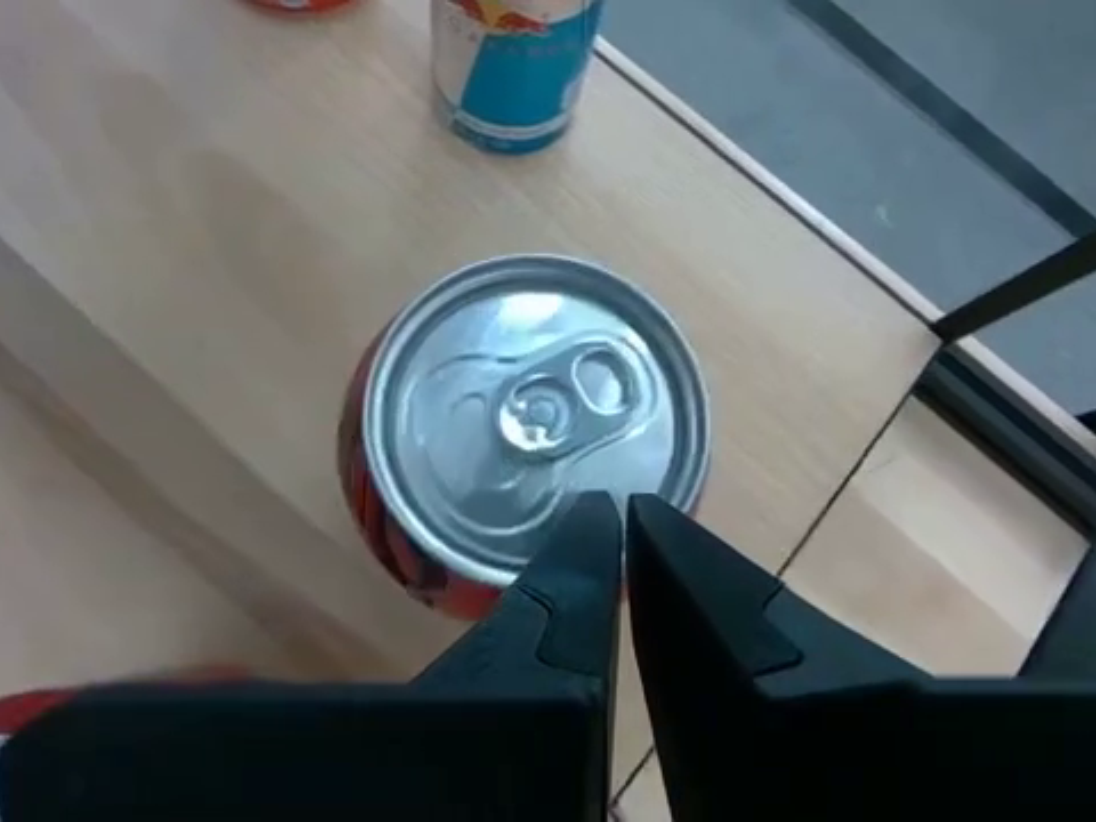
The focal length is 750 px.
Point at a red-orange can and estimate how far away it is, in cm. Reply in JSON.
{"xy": [528, 398], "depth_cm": 11.9}
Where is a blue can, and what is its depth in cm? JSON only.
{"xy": [512, 44], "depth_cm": 21.3}
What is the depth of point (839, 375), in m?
0.26
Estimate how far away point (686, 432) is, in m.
0.12
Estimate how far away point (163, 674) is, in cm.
24.8
